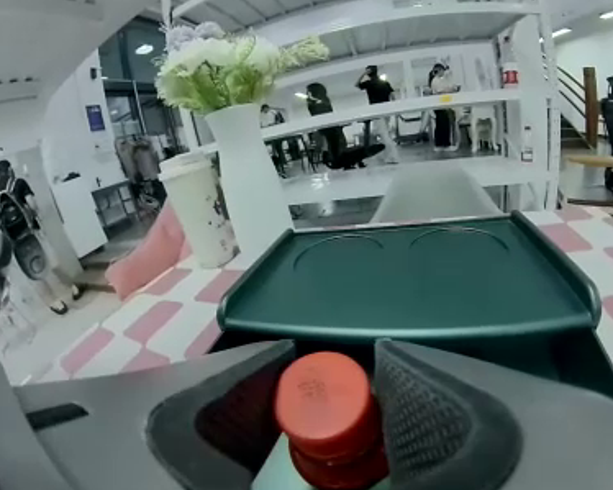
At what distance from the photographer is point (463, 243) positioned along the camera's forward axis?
0.619ft

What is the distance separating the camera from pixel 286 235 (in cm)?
27.5

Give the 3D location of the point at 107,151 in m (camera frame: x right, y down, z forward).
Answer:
(-3.469, -1.514, 3.516)

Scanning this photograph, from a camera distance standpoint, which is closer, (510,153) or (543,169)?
(543,169)

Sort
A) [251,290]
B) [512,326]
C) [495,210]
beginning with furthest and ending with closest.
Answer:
[495,210] → [251,290] → [512,326]

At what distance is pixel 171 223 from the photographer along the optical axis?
1402mm

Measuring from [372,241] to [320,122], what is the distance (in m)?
1.080

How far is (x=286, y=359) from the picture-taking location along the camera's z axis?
0.349 ft

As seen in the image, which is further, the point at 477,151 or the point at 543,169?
the point at 477,151

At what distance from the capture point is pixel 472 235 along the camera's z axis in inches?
7.66

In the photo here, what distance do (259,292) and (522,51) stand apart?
1759 millimetres

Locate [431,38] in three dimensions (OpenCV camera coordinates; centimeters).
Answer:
(73.9, -124.8, 108.4)

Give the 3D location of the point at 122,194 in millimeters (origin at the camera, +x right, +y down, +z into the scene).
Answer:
(-3254, -823, 3811)

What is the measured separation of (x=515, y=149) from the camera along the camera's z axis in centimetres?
115.7

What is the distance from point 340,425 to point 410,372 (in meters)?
0.034

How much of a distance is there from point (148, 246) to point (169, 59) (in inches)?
49.92

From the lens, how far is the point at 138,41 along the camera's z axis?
3.772 meters

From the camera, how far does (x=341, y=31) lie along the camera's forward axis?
36.23 inches

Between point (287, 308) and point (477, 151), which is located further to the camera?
point (477, 151)

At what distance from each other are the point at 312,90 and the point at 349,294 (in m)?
2.479

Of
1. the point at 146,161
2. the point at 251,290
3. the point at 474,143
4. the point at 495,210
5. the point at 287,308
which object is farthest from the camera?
the point at 146,161

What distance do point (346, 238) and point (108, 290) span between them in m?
2.991

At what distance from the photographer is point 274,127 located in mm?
1194
